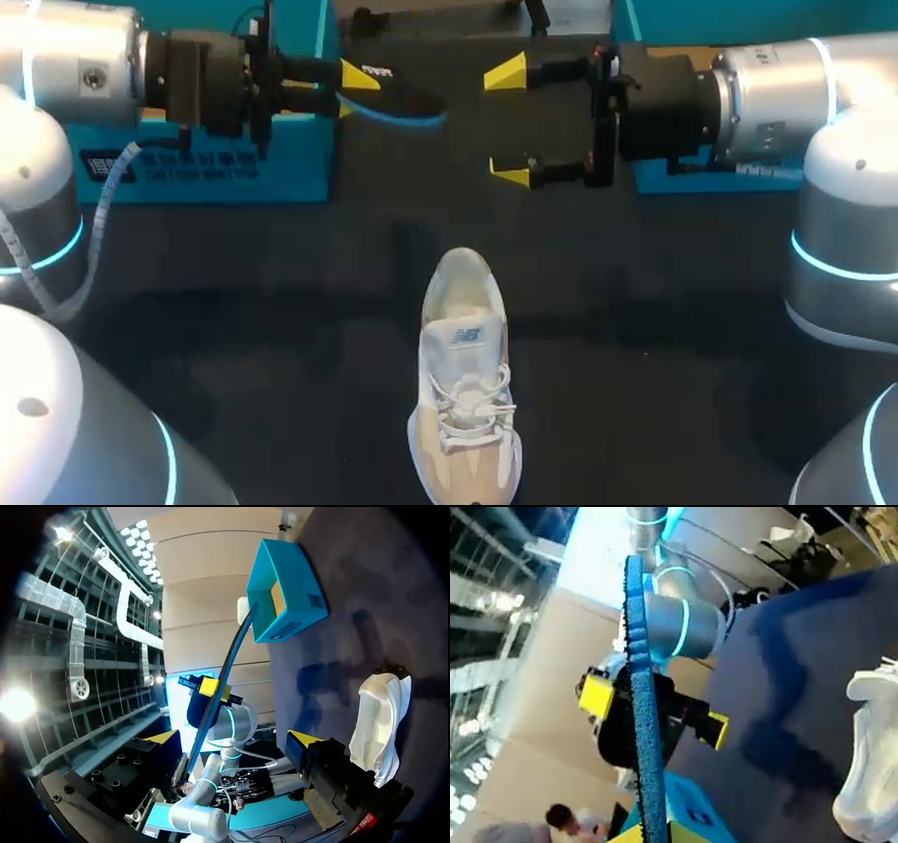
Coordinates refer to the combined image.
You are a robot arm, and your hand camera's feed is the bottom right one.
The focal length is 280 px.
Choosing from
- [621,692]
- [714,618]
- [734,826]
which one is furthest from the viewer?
[734,826]

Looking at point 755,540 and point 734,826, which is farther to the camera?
point 755,540

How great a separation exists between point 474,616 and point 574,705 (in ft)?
14.191

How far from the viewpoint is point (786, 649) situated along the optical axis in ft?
2.233

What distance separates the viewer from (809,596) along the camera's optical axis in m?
0.670

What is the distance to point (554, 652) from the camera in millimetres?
2367

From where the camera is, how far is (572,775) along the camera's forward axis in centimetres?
253.9

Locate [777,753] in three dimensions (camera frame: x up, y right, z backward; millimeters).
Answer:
(-153, 212, -526)

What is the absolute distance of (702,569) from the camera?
2255mm

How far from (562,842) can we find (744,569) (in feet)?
9.589

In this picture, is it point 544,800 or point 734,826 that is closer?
point 734,826

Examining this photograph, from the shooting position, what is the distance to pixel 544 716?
8.113 ft

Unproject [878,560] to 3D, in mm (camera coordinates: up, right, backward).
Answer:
(823, 1361, -1406)

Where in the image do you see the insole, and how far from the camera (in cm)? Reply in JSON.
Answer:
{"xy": [645, 709], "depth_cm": 8.1}

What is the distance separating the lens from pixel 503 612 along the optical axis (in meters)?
5.583

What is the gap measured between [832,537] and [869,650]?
234.1 cm

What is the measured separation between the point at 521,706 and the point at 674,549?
244.1 cm

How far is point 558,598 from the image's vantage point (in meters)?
2.276
